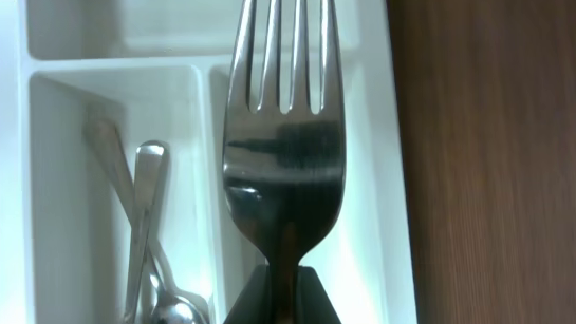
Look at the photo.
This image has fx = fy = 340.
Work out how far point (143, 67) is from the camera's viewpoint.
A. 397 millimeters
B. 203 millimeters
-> B. 203 millimeters
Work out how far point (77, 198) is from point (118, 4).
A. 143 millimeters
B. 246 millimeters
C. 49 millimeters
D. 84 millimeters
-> A. 143 millimeters
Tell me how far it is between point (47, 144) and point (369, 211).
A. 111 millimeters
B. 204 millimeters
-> B. 204 millimeters
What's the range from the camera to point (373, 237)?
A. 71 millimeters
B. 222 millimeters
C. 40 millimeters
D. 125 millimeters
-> B. 222 millimeters
